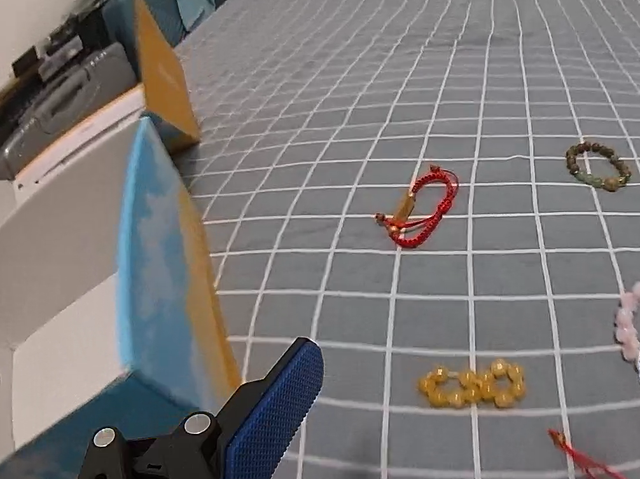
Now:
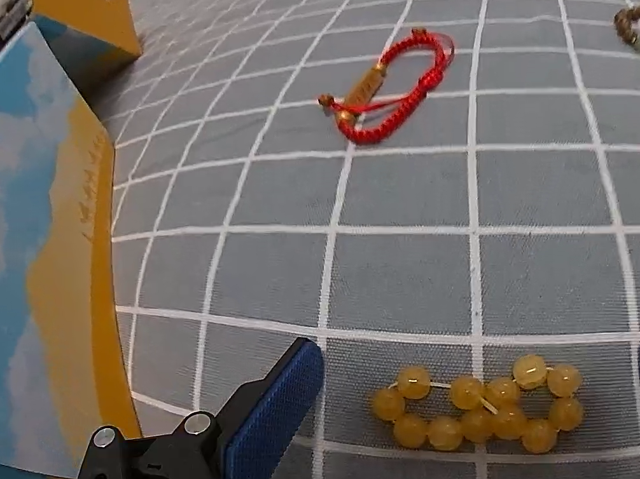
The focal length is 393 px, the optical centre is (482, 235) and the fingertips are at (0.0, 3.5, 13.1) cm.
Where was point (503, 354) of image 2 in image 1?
[486, 360]
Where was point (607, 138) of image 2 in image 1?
[548, 245]
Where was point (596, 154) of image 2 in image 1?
[540, 255]
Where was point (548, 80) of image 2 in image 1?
[516, 206]
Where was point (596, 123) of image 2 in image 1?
[542, 235]
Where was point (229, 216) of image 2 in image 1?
[324, 285]
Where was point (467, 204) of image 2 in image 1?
[467, 283]
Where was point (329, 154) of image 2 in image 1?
[385, 252]
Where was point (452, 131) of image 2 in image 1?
[458, 241]
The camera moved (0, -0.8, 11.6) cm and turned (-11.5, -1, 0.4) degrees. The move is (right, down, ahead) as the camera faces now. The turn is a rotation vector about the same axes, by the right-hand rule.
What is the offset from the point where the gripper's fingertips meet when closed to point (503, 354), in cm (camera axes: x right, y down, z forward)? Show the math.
Same point in image 1: (486, 360)
Lens distortion: small
With the camera's turn undone = (486, 360) rotated by (11.5, 1, -0.4) degrees = (493, 277)
Parallax in y = 277 - 354 = -77 px
Pixels from centre = 277 - 235 = 42 px
Depth = (focal length * move down - pixels from centre * move ahead) / parallax = (393 * (-0.8) - 42 * 11.6) / (-77) = (-314.4 - 487.2) / (-77) = -801.6 / (-77) = 10.4 cm
Right of the camera: about 0.6 cm
Down from the camera: about 3.3 cm
From the fingertips = (right, down, depth) - fingertips = (0.6, 3.3, 10.4) - (0.0, 3.5, 13.1) = (0.6, -0.2, -2.7) cm
Between the fingers? maybe
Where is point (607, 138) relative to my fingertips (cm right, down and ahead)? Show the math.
Same point in image 1: (548, 245)
Lens distortion: too large to triangulate
Depth by eye: about 15.1 cm
Right of the camera: about 5.1 cm
Down from the camera: about -4.0 cm
From the fingertips = (right, down, depth) - fingertips = (5.1, -4.0, 15.1) - (0.0, 3.5, 13.1) = (5.1, -7.5, 2.0) cm
Between the fingers? no
